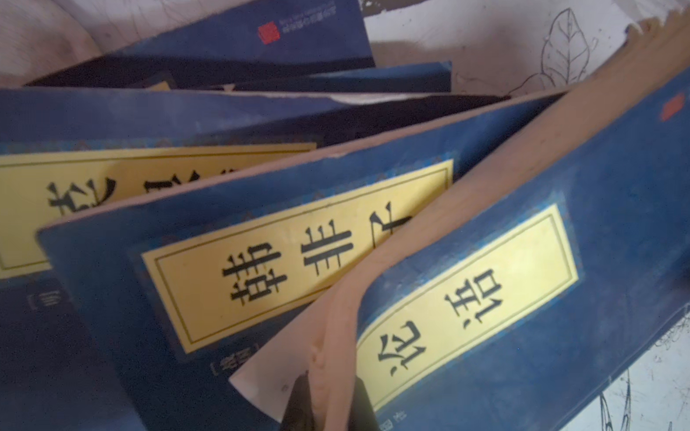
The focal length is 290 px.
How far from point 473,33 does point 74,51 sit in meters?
0.173

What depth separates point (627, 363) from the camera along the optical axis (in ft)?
0.442

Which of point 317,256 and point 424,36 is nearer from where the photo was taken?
point 317,256

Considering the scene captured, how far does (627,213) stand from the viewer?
0.351 feet

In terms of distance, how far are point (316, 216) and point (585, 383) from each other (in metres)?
0.136

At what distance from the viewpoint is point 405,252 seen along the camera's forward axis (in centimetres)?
8.6

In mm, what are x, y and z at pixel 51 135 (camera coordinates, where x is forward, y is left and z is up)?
(70, 74, 19)

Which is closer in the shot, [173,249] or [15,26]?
[173,249]

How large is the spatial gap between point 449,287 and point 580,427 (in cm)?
18.4

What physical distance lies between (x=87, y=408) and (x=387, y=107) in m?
0.139

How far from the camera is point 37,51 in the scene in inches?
4.11

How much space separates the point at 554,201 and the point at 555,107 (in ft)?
0.093

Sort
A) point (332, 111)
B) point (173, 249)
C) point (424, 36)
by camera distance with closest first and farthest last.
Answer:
point (173, 249)
point (332, 111)
point (424, 36)

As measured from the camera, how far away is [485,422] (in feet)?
0.375

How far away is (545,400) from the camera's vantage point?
0.122m

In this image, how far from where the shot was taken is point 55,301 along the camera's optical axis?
81 millimetres

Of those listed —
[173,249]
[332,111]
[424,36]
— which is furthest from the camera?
[424,36]

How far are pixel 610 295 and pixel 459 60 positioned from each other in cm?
11.4

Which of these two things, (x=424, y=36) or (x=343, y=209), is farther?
(x=424, y=36)

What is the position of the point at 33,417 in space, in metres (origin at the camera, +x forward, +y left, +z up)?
(0.087, 0.101, -0.061)

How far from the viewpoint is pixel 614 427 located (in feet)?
0.650

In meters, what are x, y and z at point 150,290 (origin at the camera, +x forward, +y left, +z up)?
(0.068, 0.047, -0.017)

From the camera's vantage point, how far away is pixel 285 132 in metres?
0.092
